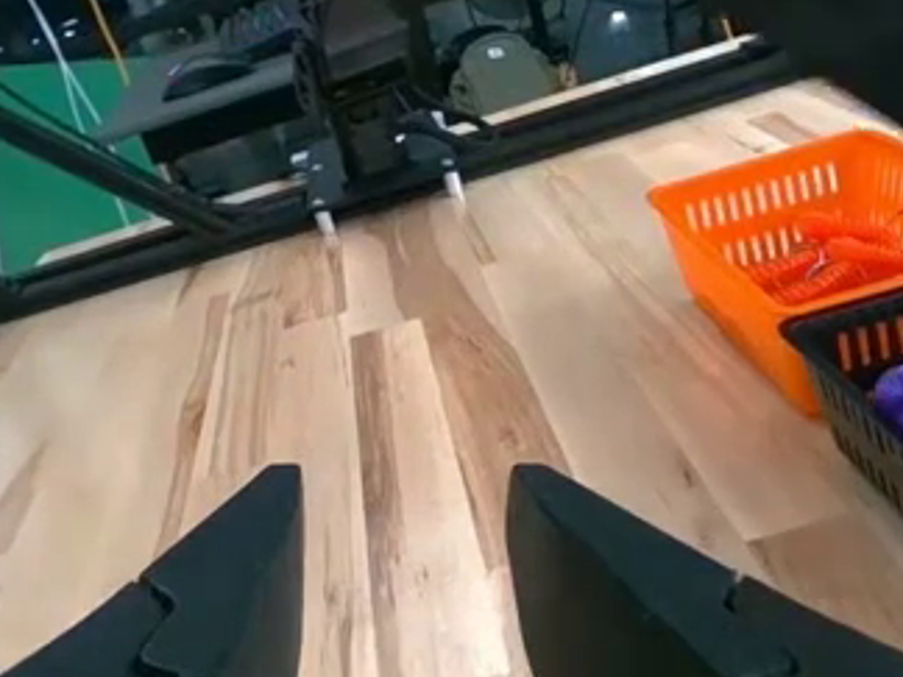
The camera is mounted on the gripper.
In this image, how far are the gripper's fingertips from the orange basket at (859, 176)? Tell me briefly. 42.0 cm away.
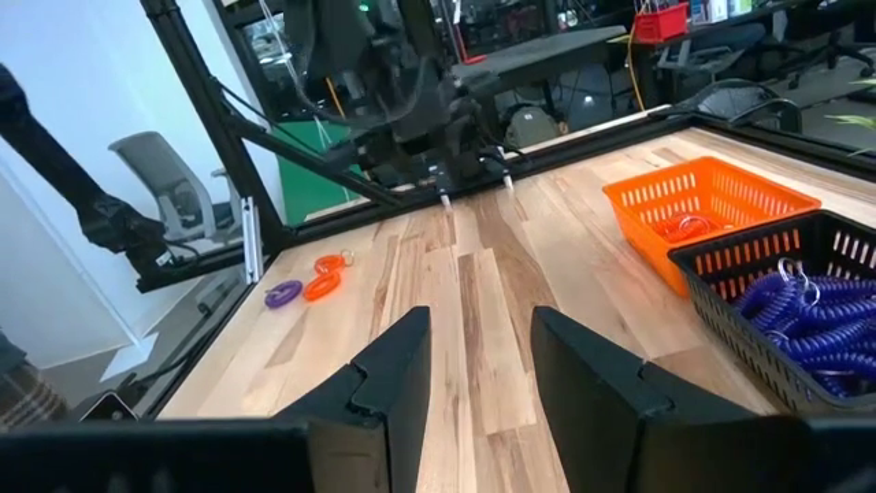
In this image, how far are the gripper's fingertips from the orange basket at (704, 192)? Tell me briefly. 42.4 cm away.
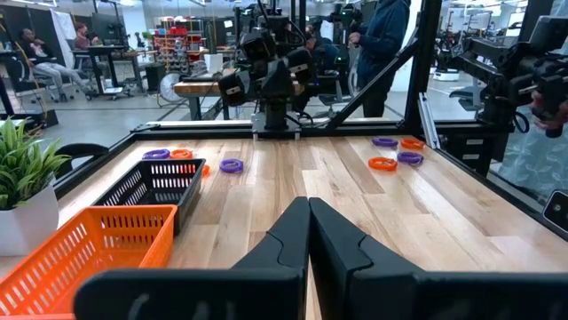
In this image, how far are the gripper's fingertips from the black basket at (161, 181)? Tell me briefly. 44.2 cm away.
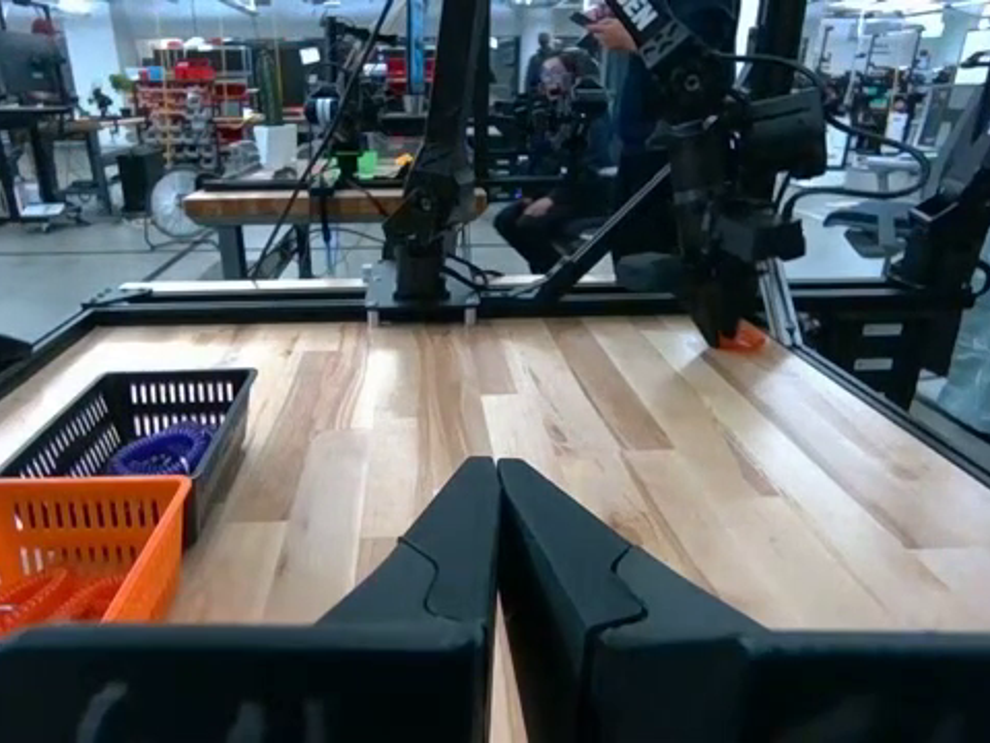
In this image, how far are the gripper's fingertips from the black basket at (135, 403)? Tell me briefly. 44.5 cm away.
